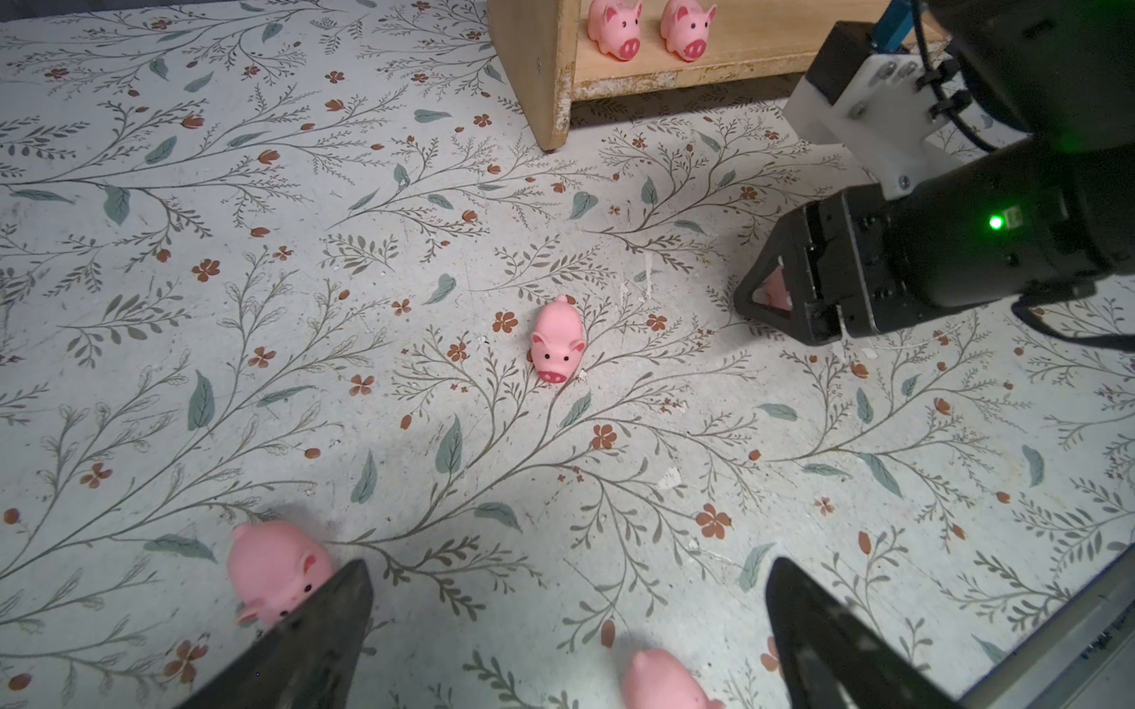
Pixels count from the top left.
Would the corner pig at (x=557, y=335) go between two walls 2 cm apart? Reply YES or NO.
NO.
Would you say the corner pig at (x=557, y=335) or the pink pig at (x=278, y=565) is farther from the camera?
The corner pig.
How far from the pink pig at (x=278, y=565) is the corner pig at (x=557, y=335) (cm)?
Approximately 16.5 cm.
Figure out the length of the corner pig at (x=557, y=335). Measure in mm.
Approximately 47 mm.
